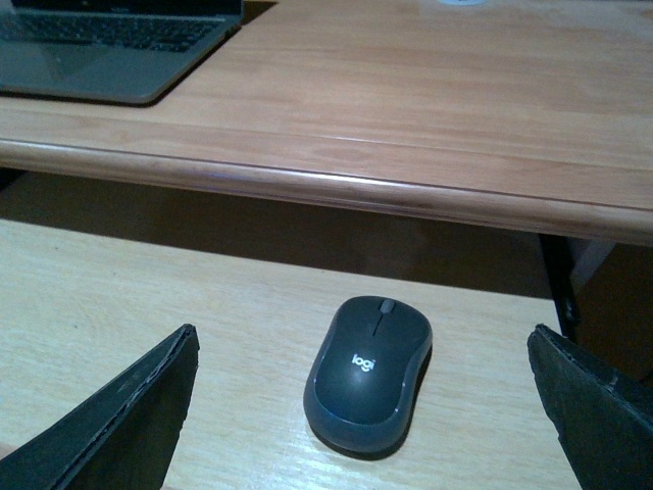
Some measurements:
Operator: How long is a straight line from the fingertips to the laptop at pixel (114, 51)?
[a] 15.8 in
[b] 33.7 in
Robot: [a] 15.8 in
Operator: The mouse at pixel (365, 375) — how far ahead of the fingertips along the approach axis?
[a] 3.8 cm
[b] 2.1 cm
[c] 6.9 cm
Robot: [c] 6.9 cm
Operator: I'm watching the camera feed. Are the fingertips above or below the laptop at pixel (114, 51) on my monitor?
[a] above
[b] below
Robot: [b] below
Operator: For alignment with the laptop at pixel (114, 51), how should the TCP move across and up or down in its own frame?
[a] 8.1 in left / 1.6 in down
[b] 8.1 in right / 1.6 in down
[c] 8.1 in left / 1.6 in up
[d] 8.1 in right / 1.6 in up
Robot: [c] 8.1 in left / 1.6 in up
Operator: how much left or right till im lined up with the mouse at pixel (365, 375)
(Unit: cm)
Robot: 1.1 cm right
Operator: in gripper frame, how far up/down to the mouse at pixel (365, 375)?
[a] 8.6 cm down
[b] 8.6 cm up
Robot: [a] 8.6 cm down
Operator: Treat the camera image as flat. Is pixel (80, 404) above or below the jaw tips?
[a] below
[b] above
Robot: [a] below
